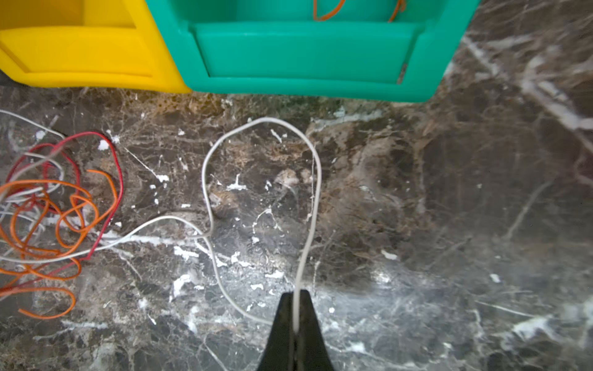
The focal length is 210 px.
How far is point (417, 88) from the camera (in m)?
0.089
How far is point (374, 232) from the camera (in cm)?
12.7
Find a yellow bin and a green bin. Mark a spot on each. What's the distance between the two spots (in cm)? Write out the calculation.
Yellow bin: pixel (69, 43), depth ≈ 10.8 cm
Green bin: pixel (254, 47), depth ≈ 9.1 cm
Gap across the image ≈ 10.0 cm
Depth gap = 10.8 - 9.1 = 1.7 cm
Total distance = sqrt(gap across the image^2 + depth gap^2) = sqrt(10.0^2 + 1.7^2) = 10.1 cm
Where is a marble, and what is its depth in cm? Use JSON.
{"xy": [447, 272], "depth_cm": 12.1}
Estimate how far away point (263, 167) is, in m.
0.137
